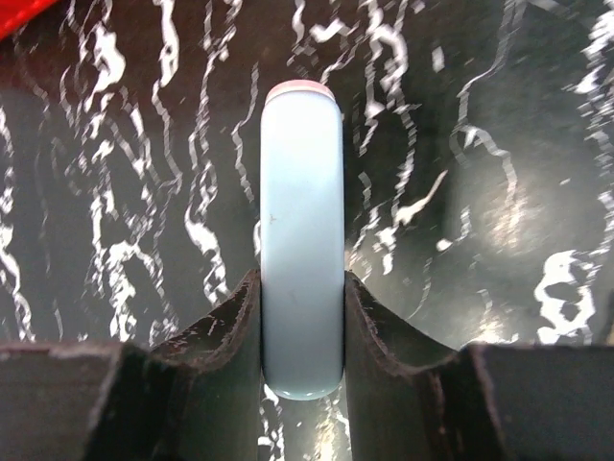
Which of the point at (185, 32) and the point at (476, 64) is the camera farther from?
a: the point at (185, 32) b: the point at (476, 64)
a: the point at (185, 32)

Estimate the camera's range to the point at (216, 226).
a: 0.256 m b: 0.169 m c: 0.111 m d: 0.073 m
a: 0.256 m

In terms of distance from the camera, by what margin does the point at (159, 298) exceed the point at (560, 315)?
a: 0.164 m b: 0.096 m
b: 0.096 m

